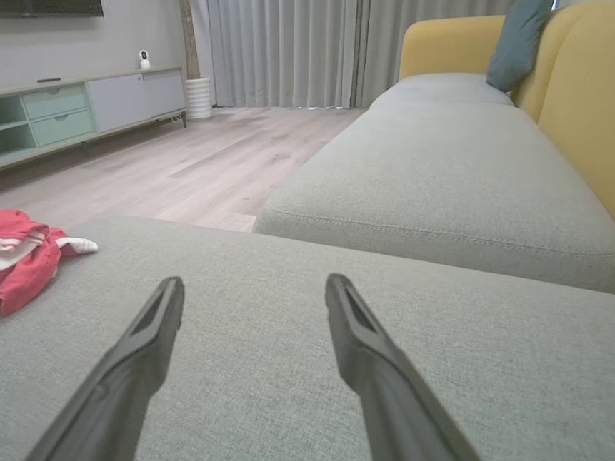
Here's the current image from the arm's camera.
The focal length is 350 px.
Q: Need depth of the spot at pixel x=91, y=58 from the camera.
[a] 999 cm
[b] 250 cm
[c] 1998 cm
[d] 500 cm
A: [b]
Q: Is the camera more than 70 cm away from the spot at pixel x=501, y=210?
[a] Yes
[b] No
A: [b]
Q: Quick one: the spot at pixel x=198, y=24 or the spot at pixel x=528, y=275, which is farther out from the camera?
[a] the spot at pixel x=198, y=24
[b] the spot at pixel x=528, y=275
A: [a]
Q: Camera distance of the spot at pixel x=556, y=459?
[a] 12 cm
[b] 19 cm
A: [b]
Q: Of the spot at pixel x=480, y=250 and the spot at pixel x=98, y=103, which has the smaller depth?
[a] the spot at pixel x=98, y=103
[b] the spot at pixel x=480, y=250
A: [b]
